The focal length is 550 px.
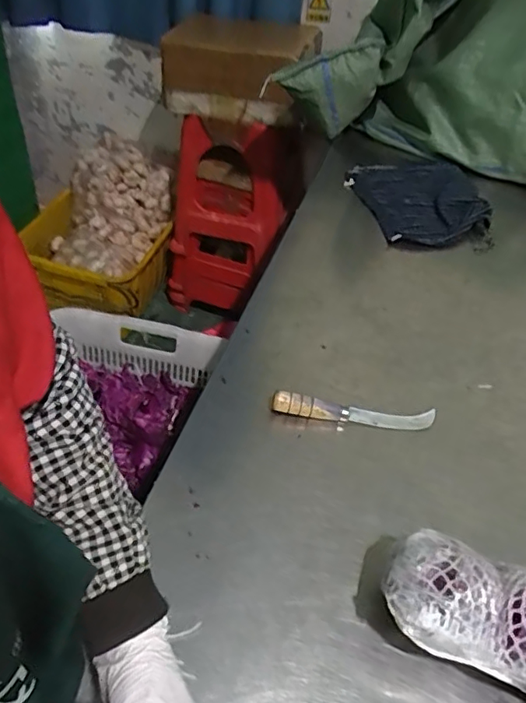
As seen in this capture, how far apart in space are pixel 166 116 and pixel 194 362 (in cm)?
109.7

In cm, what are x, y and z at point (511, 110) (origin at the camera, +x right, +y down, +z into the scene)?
(49.6, -48.0, 110.7)

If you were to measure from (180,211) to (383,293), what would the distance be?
1012 mm

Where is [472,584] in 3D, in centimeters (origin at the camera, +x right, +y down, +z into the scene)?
(17.3, 19.3, 46.3)

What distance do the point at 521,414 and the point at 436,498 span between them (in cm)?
19.1

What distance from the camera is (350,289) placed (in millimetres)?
912

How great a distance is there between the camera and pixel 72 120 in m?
1.997

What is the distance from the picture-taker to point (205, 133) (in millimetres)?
1532

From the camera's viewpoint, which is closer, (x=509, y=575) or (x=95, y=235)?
(x=509, y=575)

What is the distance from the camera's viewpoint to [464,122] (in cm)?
116.8

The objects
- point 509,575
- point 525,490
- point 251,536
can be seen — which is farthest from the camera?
point 525,490

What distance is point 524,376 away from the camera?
79.5cm

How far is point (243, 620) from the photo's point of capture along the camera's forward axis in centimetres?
50.9

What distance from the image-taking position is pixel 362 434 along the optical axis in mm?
690

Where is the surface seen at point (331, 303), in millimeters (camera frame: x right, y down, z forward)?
(109, -77, 874)

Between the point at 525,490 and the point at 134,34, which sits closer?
the point at 525,490

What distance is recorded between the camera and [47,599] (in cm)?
30.9

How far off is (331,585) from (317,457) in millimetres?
154

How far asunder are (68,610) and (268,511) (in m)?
0.289

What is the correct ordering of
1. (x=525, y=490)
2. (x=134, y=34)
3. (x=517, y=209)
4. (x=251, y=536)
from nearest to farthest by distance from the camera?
(x=251, y=536) → (x=525, y=490) → (x=517, y=209) → (x=134, y=34)

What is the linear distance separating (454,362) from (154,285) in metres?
1.201

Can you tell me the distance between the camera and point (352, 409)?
2.309 ft

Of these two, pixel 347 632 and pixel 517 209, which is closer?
pixel 347 632
